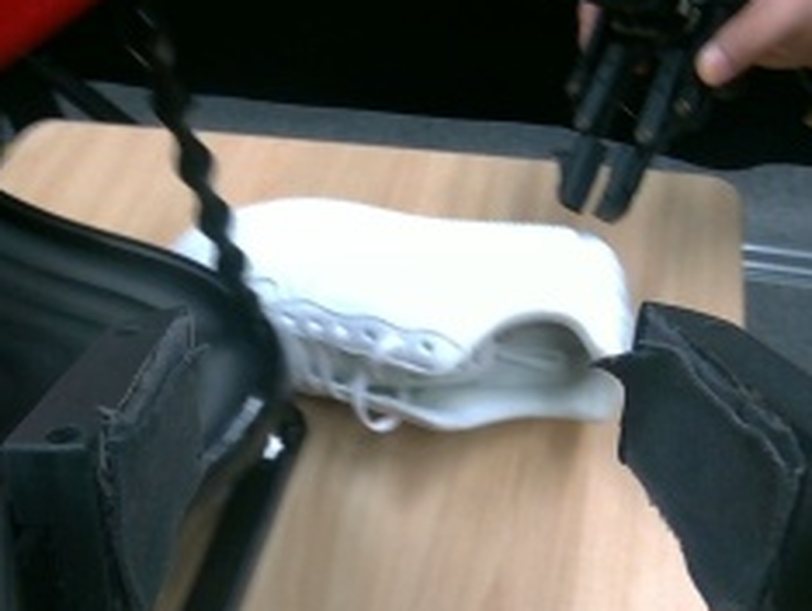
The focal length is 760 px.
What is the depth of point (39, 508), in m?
0.075
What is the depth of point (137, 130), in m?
0.641
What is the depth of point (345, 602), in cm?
39.2
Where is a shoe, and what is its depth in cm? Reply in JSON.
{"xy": [445, 317], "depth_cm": 37.1}
